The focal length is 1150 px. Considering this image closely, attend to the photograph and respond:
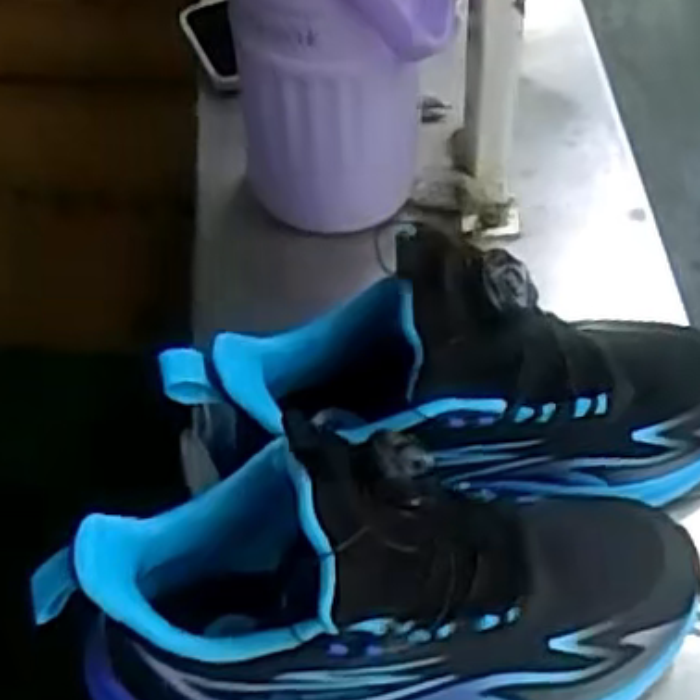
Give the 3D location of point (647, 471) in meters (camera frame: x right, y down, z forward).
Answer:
(0.122, 0.049, 0.469)

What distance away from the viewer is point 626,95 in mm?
690

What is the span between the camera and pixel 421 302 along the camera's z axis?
0.397 meters

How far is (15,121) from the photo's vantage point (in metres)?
1.151

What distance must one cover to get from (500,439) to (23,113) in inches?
33.36

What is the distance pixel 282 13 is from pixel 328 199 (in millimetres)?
116

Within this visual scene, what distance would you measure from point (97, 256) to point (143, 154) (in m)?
0.167

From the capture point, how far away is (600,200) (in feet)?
2.006

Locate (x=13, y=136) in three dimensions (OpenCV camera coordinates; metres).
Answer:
(-0.339, -0.217, 1.162)

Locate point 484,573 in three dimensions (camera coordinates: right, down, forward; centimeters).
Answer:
(4.6, 7.6, 39.6)

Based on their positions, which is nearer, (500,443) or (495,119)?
(500,443)

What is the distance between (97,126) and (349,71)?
0.703 meters

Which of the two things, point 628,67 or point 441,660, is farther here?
point 628,67

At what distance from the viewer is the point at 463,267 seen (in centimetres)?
41.1

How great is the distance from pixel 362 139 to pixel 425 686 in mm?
250

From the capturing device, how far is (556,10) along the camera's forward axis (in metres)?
0.702

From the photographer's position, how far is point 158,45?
1.054 m

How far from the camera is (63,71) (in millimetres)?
1092

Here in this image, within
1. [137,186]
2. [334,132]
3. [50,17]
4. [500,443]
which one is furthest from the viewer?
[137,186]

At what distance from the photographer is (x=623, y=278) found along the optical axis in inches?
22.90

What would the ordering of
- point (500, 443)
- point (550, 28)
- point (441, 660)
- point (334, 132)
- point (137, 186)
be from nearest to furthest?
point (441, 660), point (500, 443), point (334, 132), point (550, 28), point (137, 186)

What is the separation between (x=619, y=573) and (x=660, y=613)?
20 millimetres
